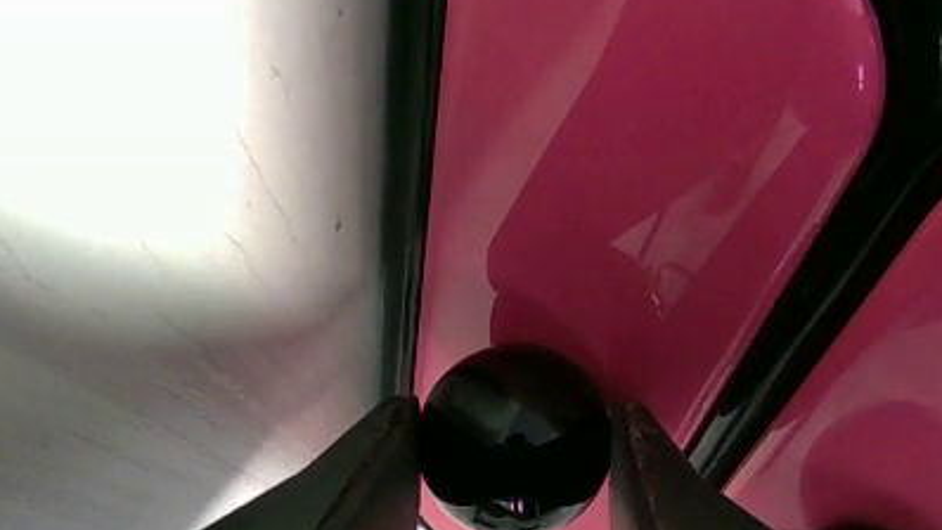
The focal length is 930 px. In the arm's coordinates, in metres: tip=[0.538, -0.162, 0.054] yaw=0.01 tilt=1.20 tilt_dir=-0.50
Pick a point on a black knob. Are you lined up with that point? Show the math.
Black knob: pixel (514, 419)
Spot straight below the gripper: (335, 339)
Gap right in the picture: about -0.001 m
Gap up in the picture: about 0.014 m (measured parallel to the ground, though from here the point appears below the landing spot)
Picture right, in the arm's axes = (cos(yaw), sin(yaw)) = (cos(0.01), sin(0.01)) = (1.000, 0.010)
Picture up, in the arm's axes = (-sin(yaw), cos(yaw)) = (-0.010, 1.000)
Move = gap right * picture right + gap up * picture up = -0.001 * (1.000, 0.010) + 0.014 * (-0.010, 1.000) = (-0.001, 0.014) m
New position = tip + move = (0.538, -0.162) + (-0.001, 0.014) = (0.537, -0.148) m
Distance to move = sqrt((-0.001)^2 + 0.014^2) = 0.014 m
Lined up (within 0.02 m)? 0.014 < 0.02, so yes
